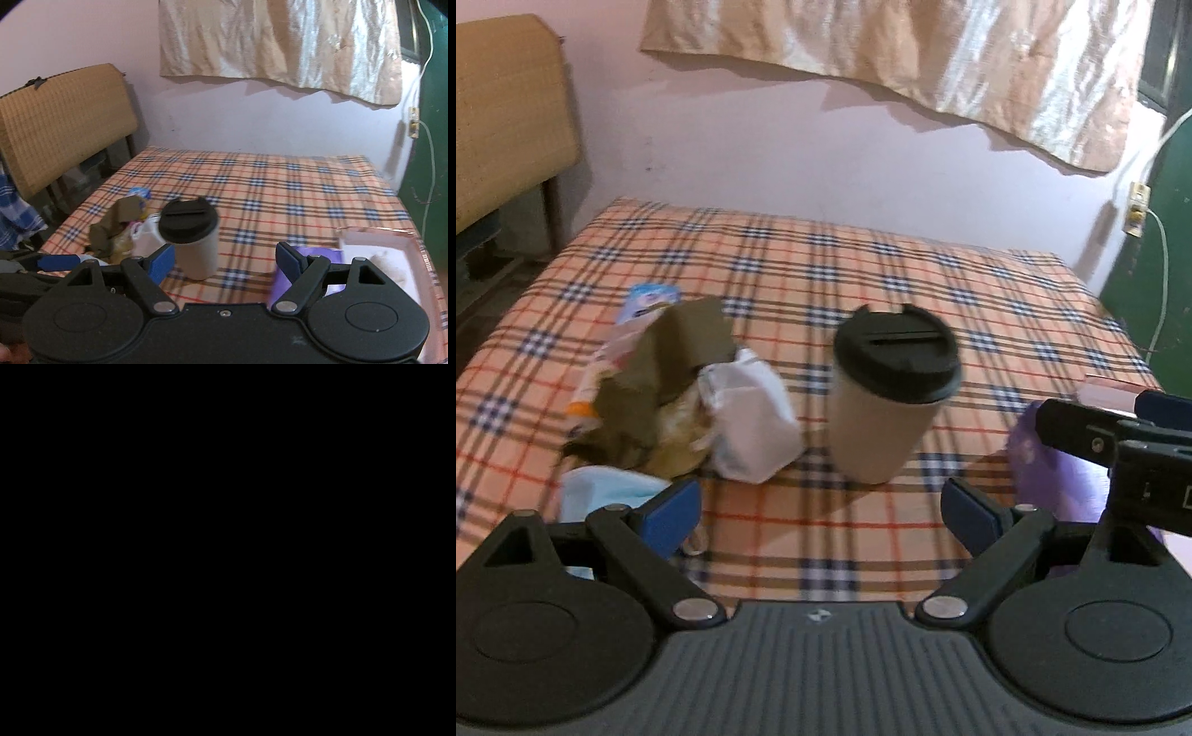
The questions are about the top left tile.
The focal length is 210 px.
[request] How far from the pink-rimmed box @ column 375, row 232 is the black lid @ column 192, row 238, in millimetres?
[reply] Looks like 336 millimetres.
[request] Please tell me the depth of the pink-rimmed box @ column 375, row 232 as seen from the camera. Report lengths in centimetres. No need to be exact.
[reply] Its depth is about 32 centimetres.
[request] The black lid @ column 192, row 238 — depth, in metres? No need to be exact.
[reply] I'd say 0.24 metres.
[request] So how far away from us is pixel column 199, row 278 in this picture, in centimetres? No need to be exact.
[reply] Roughly 30 centimetres.
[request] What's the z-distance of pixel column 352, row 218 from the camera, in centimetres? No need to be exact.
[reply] Roughly 39 centimetres.
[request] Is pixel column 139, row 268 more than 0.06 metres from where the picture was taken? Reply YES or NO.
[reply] YES
